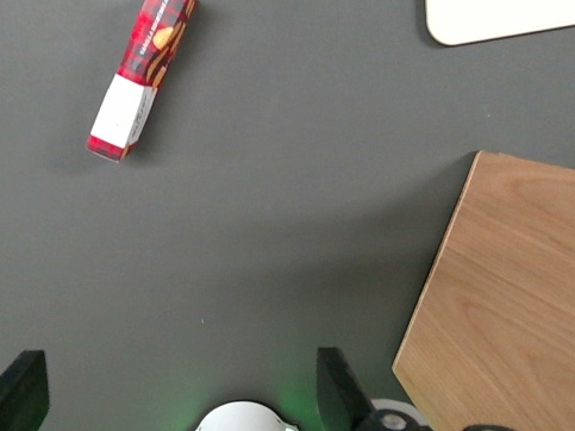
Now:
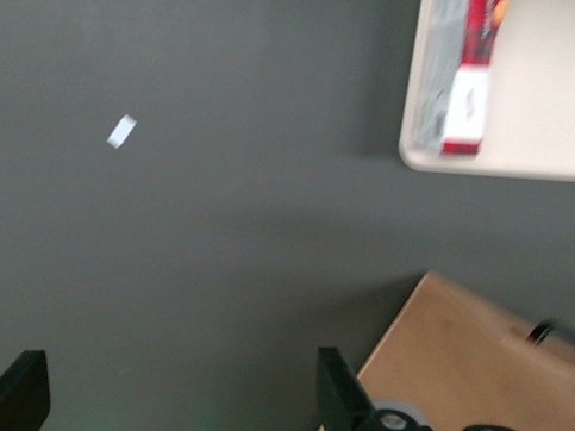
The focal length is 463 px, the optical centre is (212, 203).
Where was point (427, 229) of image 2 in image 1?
[471, 106]
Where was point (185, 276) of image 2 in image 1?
[243, 209]
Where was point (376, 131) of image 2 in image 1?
[401, 19]
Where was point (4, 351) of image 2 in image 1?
[80, 328]
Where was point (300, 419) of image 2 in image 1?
[384, 329]
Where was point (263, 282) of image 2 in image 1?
[321, 197]
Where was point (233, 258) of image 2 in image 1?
[287, 180]
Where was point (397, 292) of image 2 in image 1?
[453, 177]
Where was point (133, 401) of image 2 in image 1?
[217, 349]
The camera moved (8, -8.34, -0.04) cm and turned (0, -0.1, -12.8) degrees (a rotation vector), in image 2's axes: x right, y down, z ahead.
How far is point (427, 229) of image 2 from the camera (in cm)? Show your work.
Same point in image 1: (471, 106)
Lens distortion: small
Corrected for the turn = (471, 106) rotated by (0, 0.1, 12.8) degrees = (487, 166)
Parallax in y = 166 - 229 = -63 px
Pixels from centre = 166 - 203 = -37 px
Depth = (focal length * move down - pixels from centre * move ahead) / parallax = (463 * (-8.34) - (-37) * (-0.04)) / (-63) = (-3861.42 - 1.48) / (-63) = -3862.9 / (-63) = 61.3 cm
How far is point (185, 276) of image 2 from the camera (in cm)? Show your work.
Same point in image 1: (243, 209)
Lens distortion: small
Corrected for the turn = (243, 209) rotated by (0, 0.1, 12.8) degrees = (242, 216)
Parallax in y = 216 - 276 = -60 px
Pixels from centre = 216 - 203 = 13 px
Depth = (focal length * move down - pixels from centre * move ahead) / parallax = (463 * (-8.34) - 13 * (-0.04)) / (-60) = (-3861.42 - (-0.52)) / (-60) = -3860.9 / (-60) = 64.3 cm
